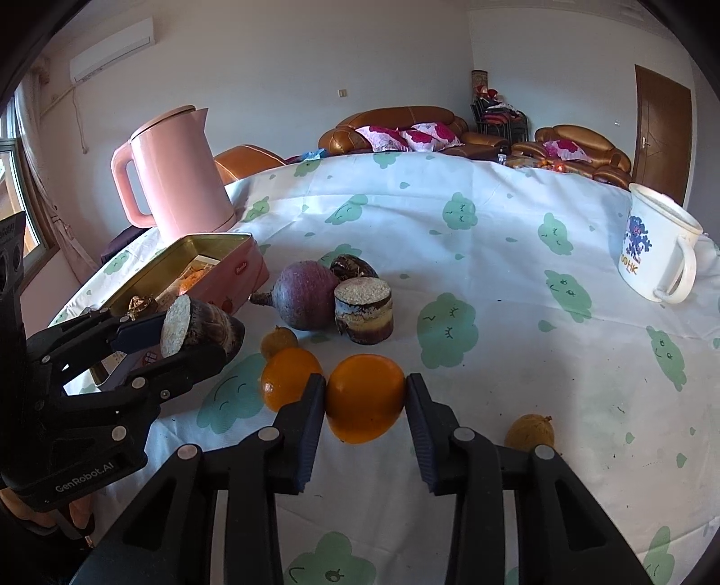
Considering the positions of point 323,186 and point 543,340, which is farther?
point 323,186

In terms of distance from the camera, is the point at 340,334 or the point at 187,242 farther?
the point at 187,242

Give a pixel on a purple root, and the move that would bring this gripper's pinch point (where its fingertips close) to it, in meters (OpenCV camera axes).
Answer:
[305,294], offset (-0.038, -0.046, 0.045)

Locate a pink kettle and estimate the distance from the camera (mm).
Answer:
(175, 180), 305 mm

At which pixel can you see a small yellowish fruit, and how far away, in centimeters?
[278, 341], 17.1 centimeters

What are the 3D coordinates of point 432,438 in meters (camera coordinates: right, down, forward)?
(0.021, 0.040, 0.077)

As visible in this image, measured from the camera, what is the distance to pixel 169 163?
28.5 centimetres

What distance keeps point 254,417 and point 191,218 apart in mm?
346

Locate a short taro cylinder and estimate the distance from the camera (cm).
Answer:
[363, 311], 16.5 cm

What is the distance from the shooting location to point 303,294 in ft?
0.570

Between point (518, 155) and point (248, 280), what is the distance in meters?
3.342

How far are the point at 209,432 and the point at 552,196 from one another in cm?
41.4

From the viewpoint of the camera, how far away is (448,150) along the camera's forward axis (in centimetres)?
229.2

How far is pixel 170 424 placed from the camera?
0.147 meters

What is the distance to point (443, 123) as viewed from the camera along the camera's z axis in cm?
265.1

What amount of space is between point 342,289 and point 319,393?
0.085 meters

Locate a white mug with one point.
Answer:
[657,251]

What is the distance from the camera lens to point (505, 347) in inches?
6.38

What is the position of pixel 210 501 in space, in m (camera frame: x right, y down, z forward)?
(-0.044, 0.055, 0.056)

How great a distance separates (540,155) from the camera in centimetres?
224.6

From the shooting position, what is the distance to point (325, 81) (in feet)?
6.686

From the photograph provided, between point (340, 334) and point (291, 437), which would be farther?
point (340, 334)

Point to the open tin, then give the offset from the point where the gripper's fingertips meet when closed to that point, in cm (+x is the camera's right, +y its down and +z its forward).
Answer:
(219, 269), offset (-12.2, -7.1, 8.0)
